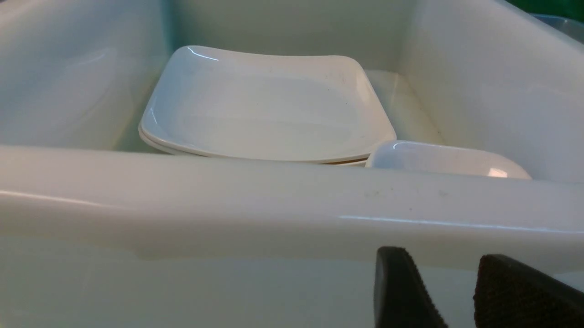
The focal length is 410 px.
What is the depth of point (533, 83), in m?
0.314
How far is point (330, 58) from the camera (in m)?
0.498
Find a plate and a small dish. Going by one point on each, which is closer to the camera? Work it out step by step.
Plate: pixel (242, 105), depth ~ 42.3 cm
Small dish: pixel (406, 155), depth ~ 31.1 cm
Depths: 31.1 < 42.3
Answer: small dish
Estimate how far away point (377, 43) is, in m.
0.557
